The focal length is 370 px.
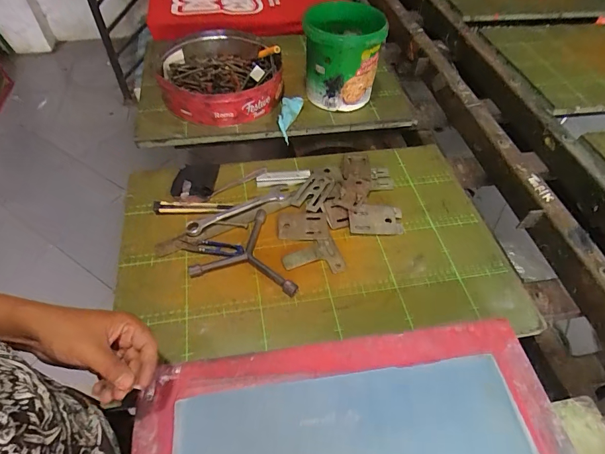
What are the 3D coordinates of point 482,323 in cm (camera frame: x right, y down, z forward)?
(23.8, 12.8, 49.0)

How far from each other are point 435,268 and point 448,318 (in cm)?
7.9

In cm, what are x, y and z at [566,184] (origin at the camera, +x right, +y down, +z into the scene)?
(56.8, -9.2, 80.0)

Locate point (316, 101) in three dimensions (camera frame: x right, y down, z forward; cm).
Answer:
(3.0, -27.6, 81.8)

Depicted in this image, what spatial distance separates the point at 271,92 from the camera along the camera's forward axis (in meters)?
0.762

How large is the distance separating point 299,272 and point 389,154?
0.321 m

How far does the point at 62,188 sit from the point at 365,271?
74.75 inches

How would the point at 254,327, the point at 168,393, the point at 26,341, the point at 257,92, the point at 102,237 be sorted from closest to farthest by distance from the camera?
the point at 26,341 < the point at 168,393 < the point at 254,327 < the point at 257,92 < the point at 102,237

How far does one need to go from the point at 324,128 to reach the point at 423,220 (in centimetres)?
30.5

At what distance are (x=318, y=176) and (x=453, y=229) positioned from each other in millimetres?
251

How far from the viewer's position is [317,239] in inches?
23.58

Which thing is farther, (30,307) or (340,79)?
(340,79)

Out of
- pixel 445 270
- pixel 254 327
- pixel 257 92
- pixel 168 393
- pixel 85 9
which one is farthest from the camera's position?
pixel 85 9

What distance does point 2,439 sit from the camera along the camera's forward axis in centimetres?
24.2

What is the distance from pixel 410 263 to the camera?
0.582 meters

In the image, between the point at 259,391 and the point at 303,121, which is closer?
the point at 259,391

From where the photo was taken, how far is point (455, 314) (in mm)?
541

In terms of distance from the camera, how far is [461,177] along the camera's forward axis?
70.8cm

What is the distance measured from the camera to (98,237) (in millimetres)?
1732

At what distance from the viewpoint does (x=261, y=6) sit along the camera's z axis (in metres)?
1.075

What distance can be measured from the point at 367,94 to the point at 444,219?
326mm

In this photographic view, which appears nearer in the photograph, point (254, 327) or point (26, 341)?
point (26, 341)

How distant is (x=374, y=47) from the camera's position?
0.726 meters
